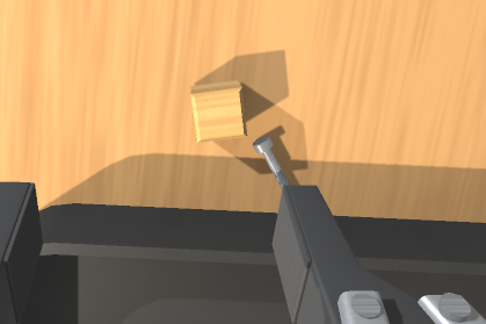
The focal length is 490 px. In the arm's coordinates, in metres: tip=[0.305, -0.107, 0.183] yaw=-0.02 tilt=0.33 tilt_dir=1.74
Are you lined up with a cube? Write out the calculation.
Cube: pixel (218, 110)
Spot straight below the gripper: (173, 117)
Error right in the image ≈ 0.017 m
Error up in the image ≈ 0.007 m
Image right, in the arm's axes = (cos(yaw), sin(yaw)) = (cos(-0.02), sin(-0.02)) = (1.000, -0.020)
Image up, in the arm's axes = (-sin(yaw), cos(yaw)) = (0.020, 1.000)
Move = error right × image right + error up × image up = 0.017 × (1.000, -0.020) + 0.007 × (0.020, 1.000) = (0.017, 0.007) m
New position = tip + move = (0.305, -0.107) + (0.017, 0.007) = (0.322, -0.100) m
Distance to move = √(0.017² + 0.007²) = 0.018 m
Lined up (within 0.02 m)? 0.018 < 0.02, so yes
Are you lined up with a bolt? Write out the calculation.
Bolt: pixel (265, 149)
Spot straight below the gripper: (173, 117)
Error right in the image ≈ 0.037 m
Error up in the image ≈ -0.010 m
Image right, in the arm's axes = (cos(yaw), sin(yaw)) = (cos(-0.02), sin(-0.02)) = (1.000, -0.020)
Image up, in the arm's axes = (-sin(yaw), cos(yaw)) = (0.020, 1.000)
Move = error right × image right + error up × image up = 0.037 × (1.000, -0.020) + (-0.010) × (0.020, 1.000) = (0.037, -0.011) m
New position = tip + move = (0.305, -0.107) + (0.037, -0.011) = (0.342, -0.118) m
Distance to move = √(0.037² + (-0.011)²) = 0.039 m
Lined up (within 0.02 m)? 0.039 ≥ 0.02, so no
